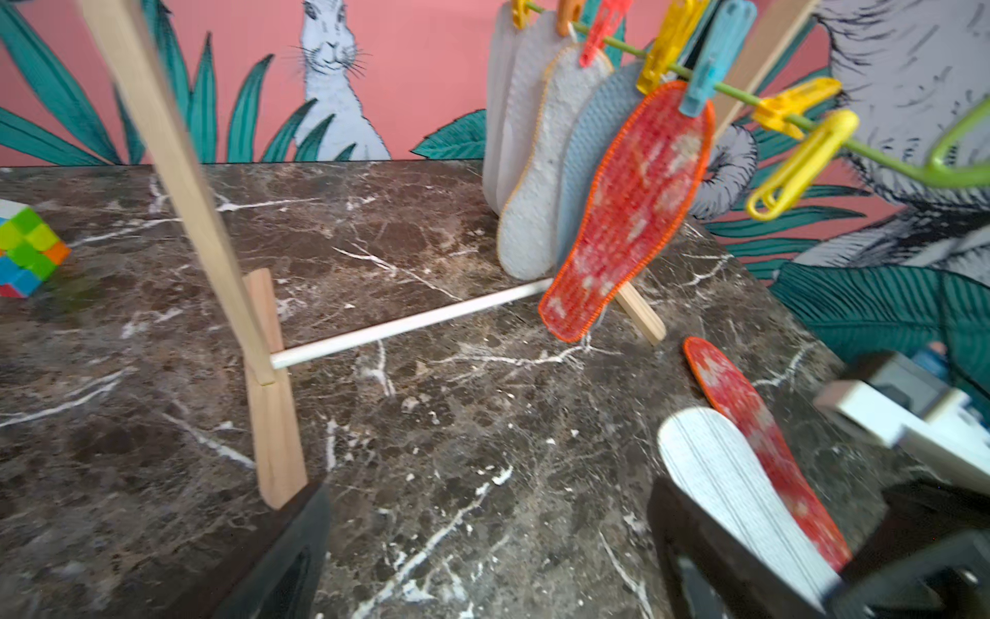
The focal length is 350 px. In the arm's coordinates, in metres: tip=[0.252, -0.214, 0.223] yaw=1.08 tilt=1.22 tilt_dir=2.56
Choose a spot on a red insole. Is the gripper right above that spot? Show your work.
Red insole: pixel (637, 213)
Where the gripper would land: (412, 583)
Error right in the picture ≈ 0.132 m
Error up in the picture ≈ 0.208 m
Picture right, in the arm's axes = (cos(yaw), sin(yaw)) = (cos(1.08), sin(1.08)) = (0.471, 0.882)
Picture up, in the arm's axes = (-sin(yaw), cos(yaw)) = (-0.882, 0.471)
Move = error right × picture right + error up × picture up = 0.132 × (0.471, 0.882) + 0.208 × (-0.882, 0.471) = (-0.121, 0.214) m
New position = tip + move = (0.252, -0.214) + (-0.121, 0.214) = (0.131, 0.000) m
Distance to move = √((-0.121)² + 0.214²) = 0.246 m
Lined up (within 0.02 m)? 0.246 ≥ 0.02, so no
